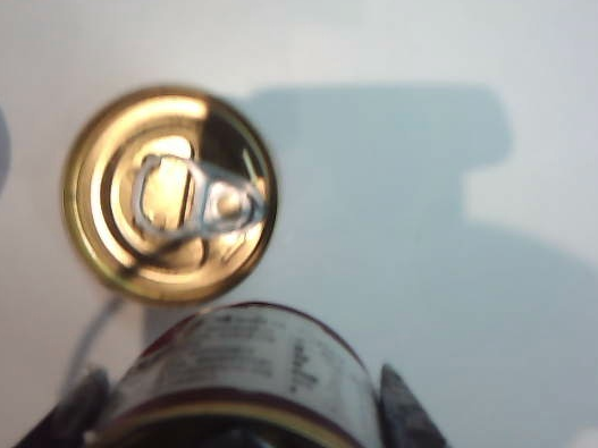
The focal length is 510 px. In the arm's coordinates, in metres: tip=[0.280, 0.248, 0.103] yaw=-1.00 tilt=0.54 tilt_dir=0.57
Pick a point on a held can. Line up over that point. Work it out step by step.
Held can: pixel (239, 369)
Going straight down, the gripper lands at: (244, 374)
Gap right in the picture ≈ 0.001 m
Gap up in the picture ≈ 0.009 m
Picture right, in the arm's axes = (cos(yaw), sin(yaw)) = (cos(-1.00), sin(-1.00)) = (0.540, -0.841)
Picture up, in the arm's axes = (-sin(yaw), cos(yaw)) = (0.841, 0.540)
Move = gap right * picture right + gap up * picture up = 0.001 * (0.540, -0.841) + 0.009 * (0.841, 0.540) = (0.008, 0.004) m
Target = tip + move = (0.280, 0.248) + (0.008, 0.004) = (0.288, 0.252) m
Distance to move = sqrt(0.008^2 + 0.004^2) = 0.009 m
Lined up already (within 0.02 m)? 0.009 < 0.02, so yes
